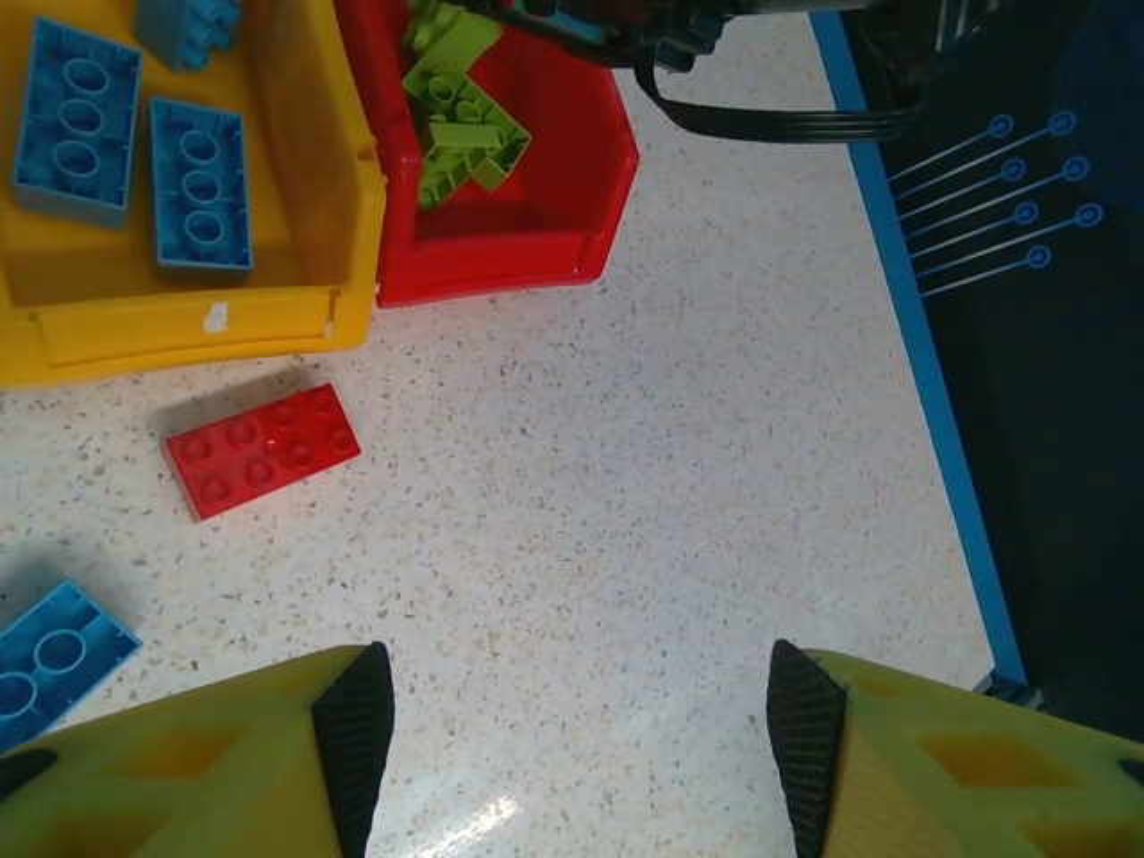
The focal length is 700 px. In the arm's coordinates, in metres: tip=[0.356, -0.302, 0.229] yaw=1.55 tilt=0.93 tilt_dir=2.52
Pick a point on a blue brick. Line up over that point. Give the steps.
Blue brick: pixel (45, 653)
Spot straight below the gripper: (241, 631)
Error right in the image ≈ -0.060 m
Error up in the image ≈ -0.005 m
Image right, in the arm's axes = (cos(yaw), sin(yaw)) = (cos(1.55), sin(1.55)) = (0.021, 1.000)
Image up, in the arm's axes = (-sin(yaw), cos(yaw)) = (-1.000, 0.021)
Move = error right * image right + error up * image up = -0.060 * (0.021, 1.000) + (-0.005) * (-1.000, 0.021) = (0.004, -0.060) m
Goal = tip + move = (0.356, -0.302) + (0.004, -0.060) = (0.360, -0.362) m
Distance to move = sqrt(0.004^2 + (-0.060)^2) = 0.060 m
Lined up before moving (within 0.02 m)? 0.060 >= 0.02, so no
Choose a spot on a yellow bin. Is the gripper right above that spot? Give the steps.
Yellow bin: pixel (181, 329)
Spot straight below the gripper: (241, 631)
Error right in the image ≈ -0.038 m
Error up in the image ≈ 0.100 m
Image right, in the arm's axes = (cos(yaw), sin(yaw)) = (cos(1.55), sin(1.55)) = (0.021, 1.000)
Image up, in the arm's axes = (-sin(yaw), cos(yaw)) = (-1.000, 0.021)
Move = error right * image right + error up * image up = -0.038 * (0.021, 1.000) + 0.100 * (-1.000, 0.021) = (-0.101, -0.036) m
Goal = tip + move = (0.356, -0.302) + (-0.101, -0.036) = (0.255, -0.338) m
Distance to move = sqrt((-0.101)^2 + (-0.036)^2) = 0.107 m
Lined up (within 0.02 m)? 0.107 >= 0.02, so no
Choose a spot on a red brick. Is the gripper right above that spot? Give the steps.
Red brick: pixel (261, 453)
Spot straight below the gripper: (241, 631)
Error right in the image ≈ -0.004 m
Error up in the image ≈ 0.065 m
Image right, in the arm's axes = (cos(yaw), sin(yaw)) = (cos(1.55), sin(1.55)) = (0.021, 1.000)
Image up, in the arm's axes = (-sin(yaw), cos(yaw)) = (-1.000, 0.021)
Move = error right * image right + error up * image up = -0.004 * (0.021, 1.000) + 0.065 * (-1.000, 0.021) = (-0.065, -0.003) m
Goal = tip + move = (0.356, -0.302) + (-0.065, -0.003) = (0.291, -0.305) m
Distance to move = sqrt((-0.065)^2 + (-0.003)^2) = 0.065 m
Lined up (within 0.02 m)? 0.065 >= 0.02, so no
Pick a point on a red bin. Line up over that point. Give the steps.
Red bin: pixel (503, 269)
Spot straight below the gripper: (241, 631)
Error right in the image ≈ 0.084 m
Error up in the image ≈ 0.159 m
Image right, in the arm's axes = (cos(yaw), sin(yaw)) = (cos(1.55), sin(1.55)) = (0.021, 1.000)
Image up, in the arm's axes = (-sin(yaw), cos(yaw)) = (-1.000, 0.021)
Move = error right * image right + error up * image up = 0.084 * (0.021, 1.000) + 0.159 * (-1.000, 0.021) = (-0.157, 0.087) m
Goal = tip + move = (0.356, -0.302) + (-0.157, 0.087) = (0.199, -0.215) m
Distance to move = sqrt((-0.157)^2 + 0.087^2) = 0.179 m
Lined up before moving (within 0.02 m)? 0.179 >= 0.02, so no
